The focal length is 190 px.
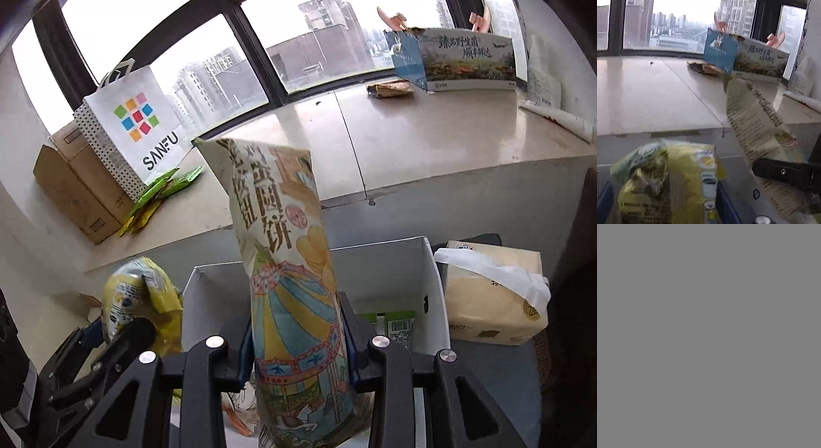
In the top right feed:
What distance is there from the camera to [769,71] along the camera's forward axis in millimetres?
763

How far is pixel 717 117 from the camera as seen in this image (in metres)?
0.386

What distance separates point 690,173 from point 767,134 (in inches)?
4.09

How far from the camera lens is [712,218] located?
0.093 m

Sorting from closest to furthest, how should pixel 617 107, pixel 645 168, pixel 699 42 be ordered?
pixel 645 168 < pixel 617 107 < pixel 699 42

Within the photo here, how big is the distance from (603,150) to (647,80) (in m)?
0.271

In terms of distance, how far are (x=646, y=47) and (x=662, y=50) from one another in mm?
76

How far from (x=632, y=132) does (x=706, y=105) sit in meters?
0.190

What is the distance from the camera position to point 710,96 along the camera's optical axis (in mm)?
475

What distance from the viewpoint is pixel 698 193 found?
0.320 ft

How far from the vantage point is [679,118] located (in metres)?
0.346

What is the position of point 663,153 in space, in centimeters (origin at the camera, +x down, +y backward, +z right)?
(2.4, -10.4, -2.6)

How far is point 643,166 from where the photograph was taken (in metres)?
0.100

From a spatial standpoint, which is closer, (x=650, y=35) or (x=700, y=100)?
(x=700, y=100)

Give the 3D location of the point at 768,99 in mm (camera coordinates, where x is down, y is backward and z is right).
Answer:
(-41, -578, 194)

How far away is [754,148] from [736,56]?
529mm

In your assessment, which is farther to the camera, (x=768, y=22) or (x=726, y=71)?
(x=768, y=22)

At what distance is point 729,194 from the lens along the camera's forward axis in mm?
94

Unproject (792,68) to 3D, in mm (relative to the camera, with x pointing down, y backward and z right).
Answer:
(-214, -823, 413)

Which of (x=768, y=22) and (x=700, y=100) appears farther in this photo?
(x=768, y=22)

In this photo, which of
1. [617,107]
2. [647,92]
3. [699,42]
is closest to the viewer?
[617,107]

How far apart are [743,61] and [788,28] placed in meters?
0.417

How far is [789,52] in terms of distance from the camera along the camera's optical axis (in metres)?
0.845
